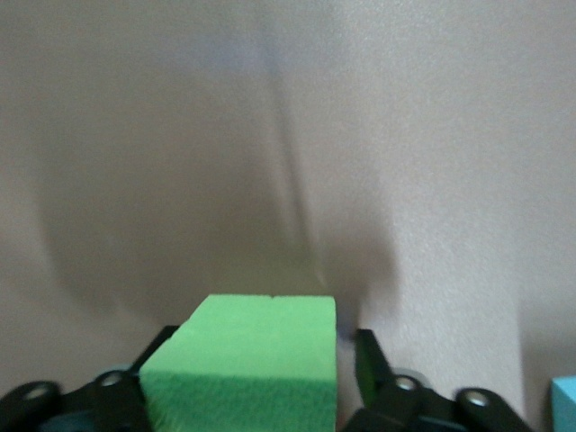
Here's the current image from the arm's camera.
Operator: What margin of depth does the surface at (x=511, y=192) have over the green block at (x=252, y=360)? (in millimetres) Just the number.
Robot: 33
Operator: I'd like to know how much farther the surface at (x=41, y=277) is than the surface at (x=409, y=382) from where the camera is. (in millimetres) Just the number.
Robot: 58
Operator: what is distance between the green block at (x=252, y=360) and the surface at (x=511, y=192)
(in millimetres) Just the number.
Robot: 119
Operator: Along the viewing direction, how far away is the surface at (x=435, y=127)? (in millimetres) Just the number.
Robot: 137
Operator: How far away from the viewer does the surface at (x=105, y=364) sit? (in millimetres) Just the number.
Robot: 173
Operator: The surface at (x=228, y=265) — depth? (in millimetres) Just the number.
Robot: 156
